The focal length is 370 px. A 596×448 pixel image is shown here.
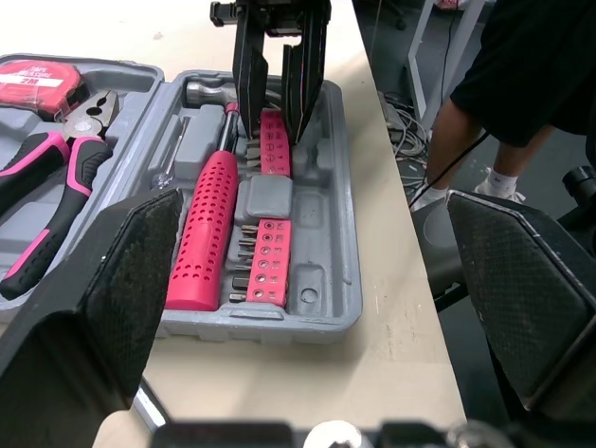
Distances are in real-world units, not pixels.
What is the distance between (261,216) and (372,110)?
15.1 cm

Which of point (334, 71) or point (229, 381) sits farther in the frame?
point (334, 71)

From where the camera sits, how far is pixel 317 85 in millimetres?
204

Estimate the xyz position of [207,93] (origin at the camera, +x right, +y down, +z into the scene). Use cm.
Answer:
(-6.3, -9.1, 25.7)

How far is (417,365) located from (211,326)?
0.275 feet

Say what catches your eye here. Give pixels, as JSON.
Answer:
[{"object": "person", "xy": [534, 71]}]

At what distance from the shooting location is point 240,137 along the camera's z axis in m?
0.234

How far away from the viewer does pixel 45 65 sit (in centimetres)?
25.3

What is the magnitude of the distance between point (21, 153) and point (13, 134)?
0.115 ft

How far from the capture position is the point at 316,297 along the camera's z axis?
0.533 feet

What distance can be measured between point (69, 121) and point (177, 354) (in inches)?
6.42

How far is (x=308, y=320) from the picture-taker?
144 mm

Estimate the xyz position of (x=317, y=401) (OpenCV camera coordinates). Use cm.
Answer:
(0.7, 6.6, 13.9)

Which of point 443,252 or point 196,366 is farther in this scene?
point 443,252

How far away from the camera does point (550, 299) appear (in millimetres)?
61

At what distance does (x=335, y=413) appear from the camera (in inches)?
5.36

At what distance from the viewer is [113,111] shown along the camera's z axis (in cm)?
24.0

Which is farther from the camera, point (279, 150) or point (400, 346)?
point (279, 150)
